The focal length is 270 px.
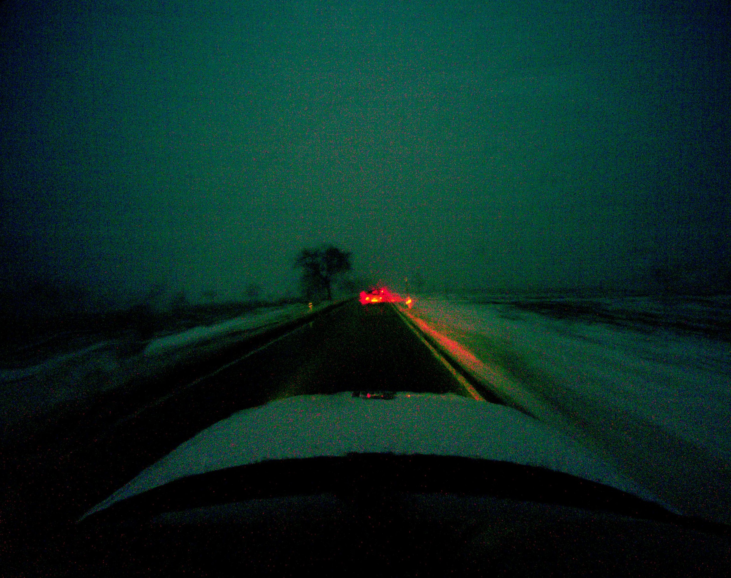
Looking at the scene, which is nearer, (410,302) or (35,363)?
(35,363)

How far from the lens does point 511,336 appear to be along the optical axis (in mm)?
8800

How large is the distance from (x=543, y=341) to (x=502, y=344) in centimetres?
135

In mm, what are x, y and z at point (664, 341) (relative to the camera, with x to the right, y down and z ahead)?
(8042, 1453, 7481)

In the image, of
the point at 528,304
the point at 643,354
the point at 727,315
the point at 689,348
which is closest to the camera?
the point at 643,354

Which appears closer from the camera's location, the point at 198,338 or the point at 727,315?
the point at 198,338

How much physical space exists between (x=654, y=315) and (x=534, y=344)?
1042 cm

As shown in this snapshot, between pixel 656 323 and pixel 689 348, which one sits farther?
pixel 656 323

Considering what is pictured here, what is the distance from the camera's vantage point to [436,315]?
15329mm

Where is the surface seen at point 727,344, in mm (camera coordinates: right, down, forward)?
(8683, 1379, 6655)

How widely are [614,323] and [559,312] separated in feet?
13.4

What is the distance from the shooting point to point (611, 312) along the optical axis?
46.8ft

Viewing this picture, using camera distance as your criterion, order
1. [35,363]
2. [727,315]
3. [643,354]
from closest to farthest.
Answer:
1. [643,354]
2. [35,363]
3. [727,315]

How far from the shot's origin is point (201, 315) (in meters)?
23.4

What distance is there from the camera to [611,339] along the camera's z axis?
7984 millimetres

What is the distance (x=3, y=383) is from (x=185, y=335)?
6383 millimetres

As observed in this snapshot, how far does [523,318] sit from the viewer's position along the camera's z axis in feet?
43.1

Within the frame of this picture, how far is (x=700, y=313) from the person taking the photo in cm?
1354

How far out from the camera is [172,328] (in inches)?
578

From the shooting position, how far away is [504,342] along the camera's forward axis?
764cm

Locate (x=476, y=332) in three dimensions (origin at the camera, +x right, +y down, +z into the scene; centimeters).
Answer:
(355, 151, 919)

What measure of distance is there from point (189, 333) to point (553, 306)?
21110 mm

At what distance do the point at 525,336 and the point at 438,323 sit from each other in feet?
11.8
